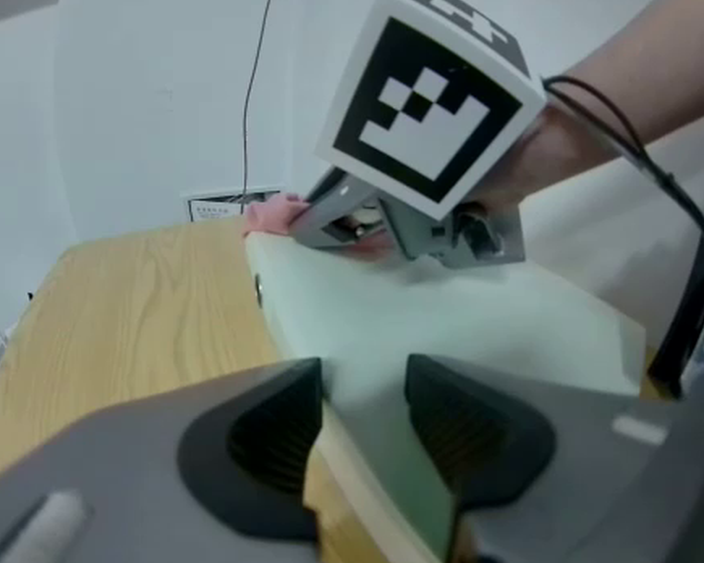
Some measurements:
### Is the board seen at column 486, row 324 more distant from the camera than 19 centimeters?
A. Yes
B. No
B

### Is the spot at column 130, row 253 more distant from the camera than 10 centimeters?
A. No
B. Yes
B

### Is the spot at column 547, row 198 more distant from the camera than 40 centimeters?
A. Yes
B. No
B

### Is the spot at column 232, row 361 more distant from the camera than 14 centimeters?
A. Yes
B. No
A

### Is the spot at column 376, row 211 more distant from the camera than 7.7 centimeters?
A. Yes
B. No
A

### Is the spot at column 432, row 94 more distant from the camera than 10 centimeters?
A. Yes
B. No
B

